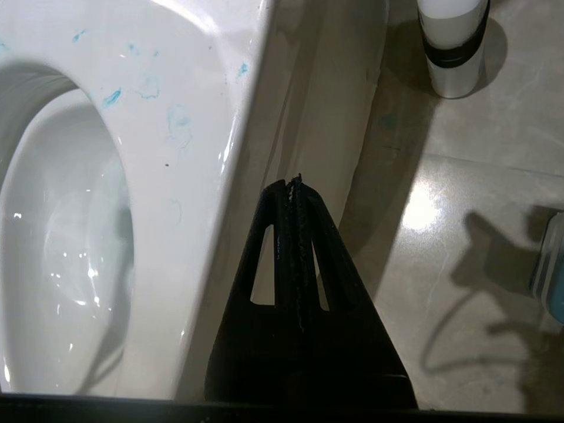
**Question:** Is the spot at pixel <121, 109> nearer the camera than the spot at pixel <423, 312>, or is it the reverse?
(A) the spot at pixel <423, 312>
(B) the spot at pixel <121, 109>
**Answer:** (B)

**Question:** Taking the spot at pixel <0, 329> as the closer one, how much farther is the spot at pixel <372, 200>?
(A) 9.2cm
(B) 18.8cm
(C) 38.3cm
**Answer:** (B)

**Question:** how far away is the spot at pixel <56, 343> from the camera in this shot
(A) 178.3cm
(B) 42.0cm
(C) 86.6cm
**Answer:** (B)

**Question:** Tell me the distance from the camera to the spot at pixel <241, 165>.
(A) 178.3cm
(B) 85.5cm
(C) 19.7cm
(D) 41.0cm
**Answer:** (C)

**Question:** Quick check: how far is the spot at pixel <56, 343> from the spot at pixel <121, 109>?
(A) 52.2cm
(B) 80.5cm
(C) 33.9cm
**Answer:** (C)

**Question:** Say the depth of the spot at pixel <426, 314>.
(A) 16.5cm
(B) 55.0cm
(C) 9.0cm
(D) 30.1cm
**Answer:** (B)

